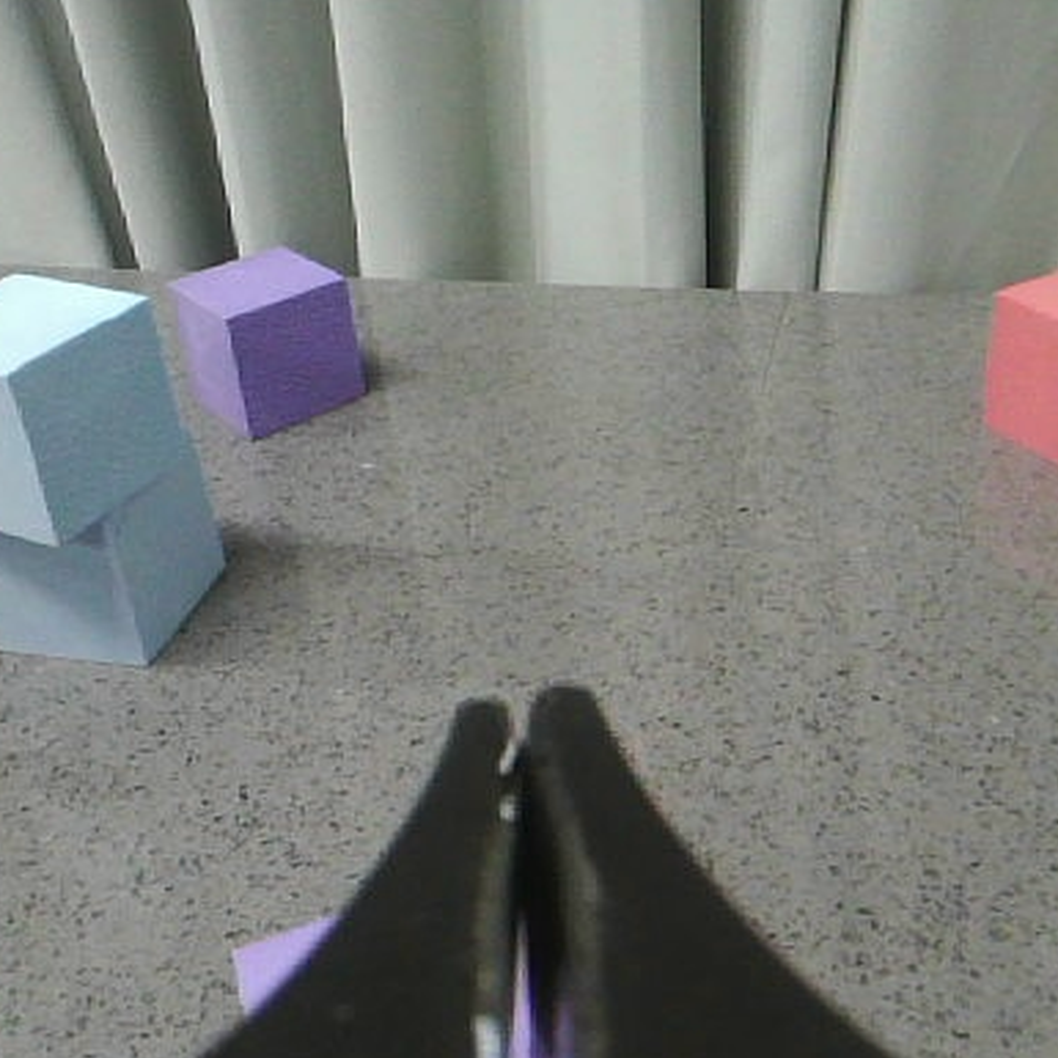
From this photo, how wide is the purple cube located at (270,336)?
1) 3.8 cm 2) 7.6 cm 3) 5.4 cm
2) 7.6 cm
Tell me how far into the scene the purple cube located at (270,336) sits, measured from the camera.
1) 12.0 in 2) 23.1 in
2) 23.1 in
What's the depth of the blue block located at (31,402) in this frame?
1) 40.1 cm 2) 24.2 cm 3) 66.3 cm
1) 40.1 cm
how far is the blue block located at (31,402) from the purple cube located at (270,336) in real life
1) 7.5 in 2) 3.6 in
1) 7.5 in
